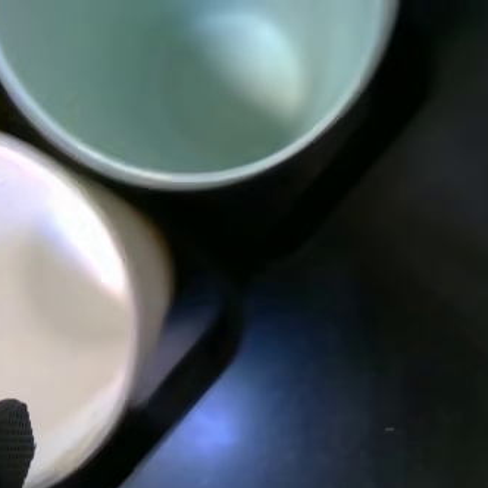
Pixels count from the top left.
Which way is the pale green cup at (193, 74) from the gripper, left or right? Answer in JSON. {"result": "left"}
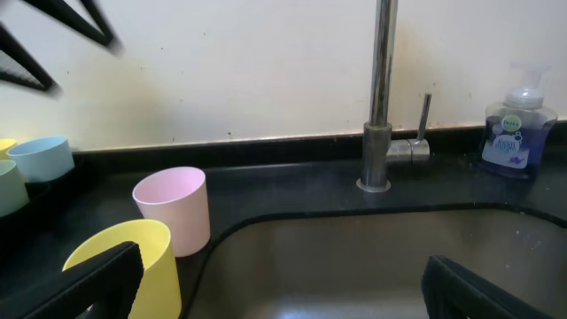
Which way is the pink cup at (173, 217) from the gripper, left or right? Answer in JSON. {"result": "left"}
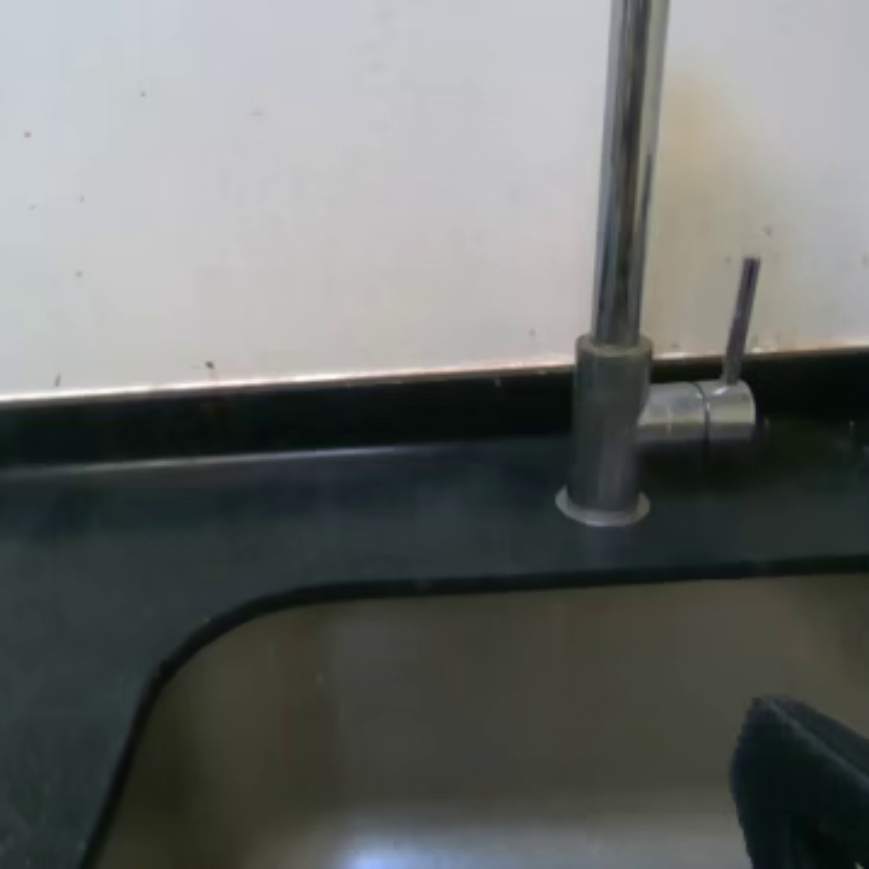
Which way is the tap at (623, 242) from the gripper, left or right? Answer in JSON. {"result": "right"}
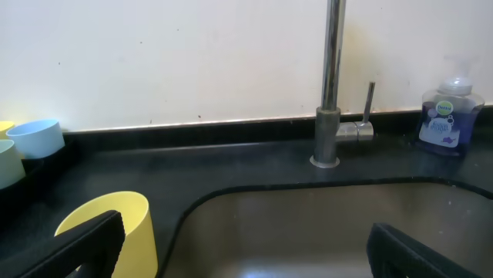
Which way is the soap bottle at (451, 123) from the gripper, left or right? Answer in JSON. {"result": "right"}
